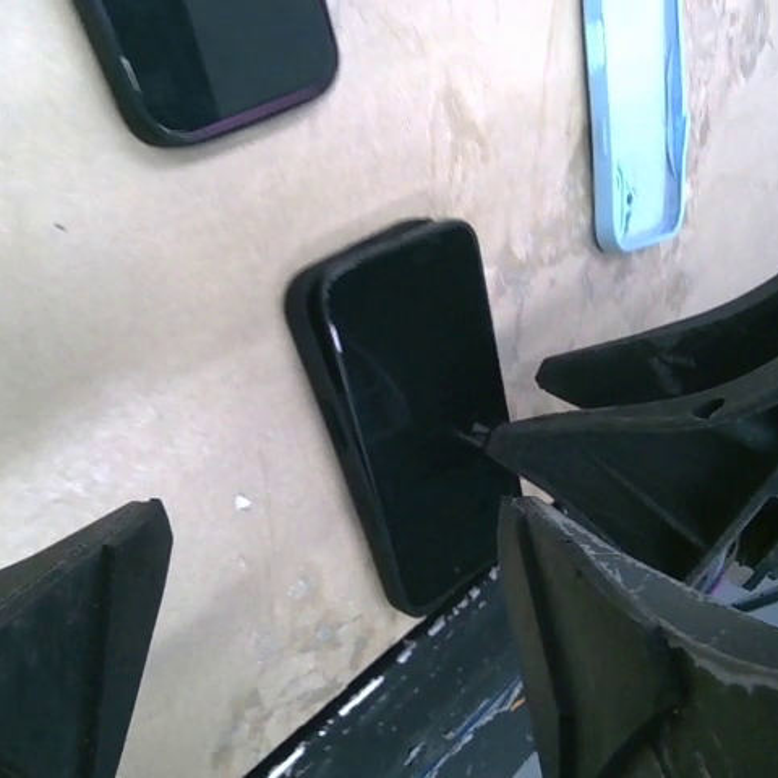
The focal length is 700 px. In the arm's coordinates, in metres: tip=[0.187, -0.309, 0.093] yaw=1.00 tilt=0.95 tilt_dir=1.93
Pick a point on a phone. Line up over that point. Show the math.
Phone: pixel (216, 64)
Where the gripper would land: (163, 450)
Error right in the picture ≈ 0.013 m
Error up in the picture ≈ 0.113 m
Picture right, in the arm's axes = (cos(yaw), sin(yaw)) = (cos(1.00), sin(1.00)) = (0.540, 0.841)
Picture up, in the arm's axes = (-sin(yaw), cos(yaw)) = (-0.841, 0.540)
Move = error right · picture right + error up · picture up = 0.013 · (0.540, 0.841) + 0.113 · (-0.841, 0.540) = (-0.088, 0.072) m
New position = tip + move = (0.187, -0.309) + (-0.088, 0.072) = (0.099, -0.237) m
Distance to move = √((-0.088)² + 0.072²) = 0.114 m
Lined up before the move (within 0.02 m)? 0.114 ≥ 0.02, so no
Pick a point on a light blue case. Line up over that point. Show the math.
Light blue case: pixel (636, 68)
Where the gripper would land: (163, 450)
Error right in the picture ≈ 0.252 m
Error up in the picture ≈ 0.165 m
Picture right, in the arm's axes = (cos(yaw), sin(yaw)) = (cos(1.00), sin(1.00)) = (0.540, 0.841)
Picture up, in the arm's axes = (-sin(yaw), cos(yaw)) = (-0.841, 0.540)
Move = error right · picture right + error up · picture up = 0.252 · (0.540, 0.841) + 0.165 · (-0.841, 0.540) = (-0.003, 0.301) m
New position = tip + move = (0.187, -0.309) + (-0.003, 0.301) = (0.184, -0.008) m
Distance to move = √((-0.003)² + 0.301²) = 0.301 m
Lined up before the move (within 0.02 m)? 0.301 ≥ 0.02, so no
